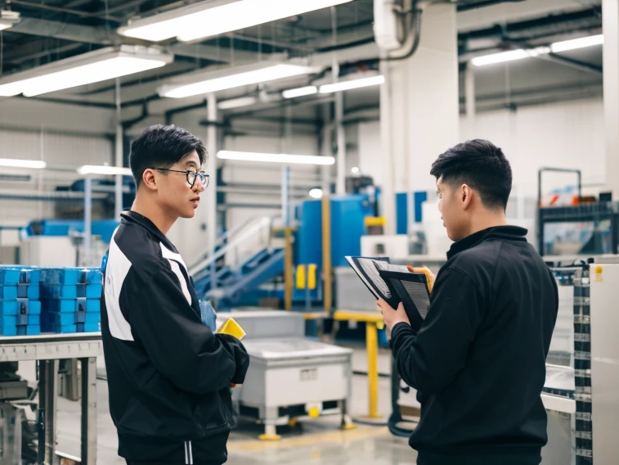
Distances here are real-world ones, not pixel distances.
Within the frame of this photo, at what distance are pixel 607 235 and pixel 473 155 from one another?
6570mm

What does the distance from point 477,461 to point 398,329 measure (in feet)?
1.31

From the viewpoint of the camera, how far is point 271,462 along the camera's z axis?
19.8 ft

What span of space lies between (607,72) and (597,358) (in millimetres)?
5276

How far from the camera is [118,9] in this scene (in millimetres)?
10427

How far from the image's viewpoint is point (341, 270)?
344 inches

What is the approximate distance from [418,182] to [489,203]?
635cm

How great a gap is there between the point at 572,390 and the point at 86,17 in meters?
6.46

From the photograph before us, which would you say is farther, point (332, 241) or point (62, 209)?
point (332, 241)

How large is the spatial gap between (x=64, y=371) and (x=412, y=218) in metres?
4.47

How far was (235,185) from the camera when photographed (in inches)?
714

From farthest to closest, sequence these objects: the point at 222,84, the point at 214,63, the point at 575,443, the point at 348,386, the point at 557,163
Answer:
the point at 557,163
the point at 214,63
the point at 222,84
the point at 348,386
the point at 575,443

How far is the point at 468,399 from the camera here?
2040mm

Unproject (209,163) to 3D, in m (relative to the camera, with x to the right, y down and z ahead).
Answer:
(-1.85, -1.28, 14.50)

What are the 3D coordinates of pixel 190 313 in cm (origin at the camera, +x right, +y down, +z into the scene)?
(-31, 21, 204)

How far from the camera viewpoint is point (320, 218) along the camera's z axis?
468 inches

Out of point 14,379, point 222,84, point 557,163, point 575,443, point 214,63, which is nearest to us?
point 575,443

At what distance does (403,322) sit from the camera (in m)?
2.23

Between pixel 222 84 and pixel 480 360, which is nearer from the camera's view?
pixel 480 360

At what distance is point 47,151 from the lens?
765cm

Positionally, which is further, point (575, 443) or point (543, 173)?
point (543, 173)

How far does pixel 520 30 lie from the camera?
13.3 metres

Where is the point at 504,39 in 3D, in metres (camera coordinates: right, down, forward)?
(3.27, -3.24, 13.34)
